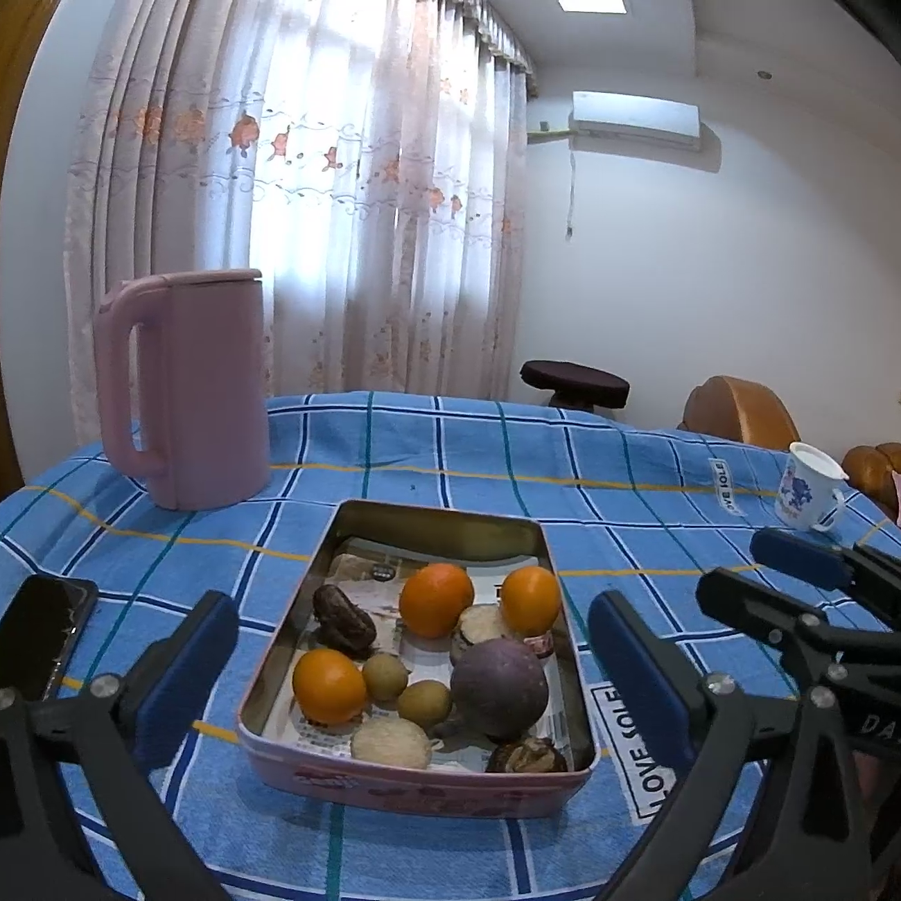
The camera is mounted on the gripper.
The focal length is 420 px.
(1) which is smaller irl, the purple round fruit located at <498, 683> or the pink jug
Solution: The purple round fruit.
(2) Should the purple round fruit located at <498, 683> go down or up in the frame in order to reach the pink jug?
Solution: Up.
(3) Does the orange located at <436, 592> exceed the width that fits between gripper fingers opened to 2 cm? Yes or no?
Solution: Yes.
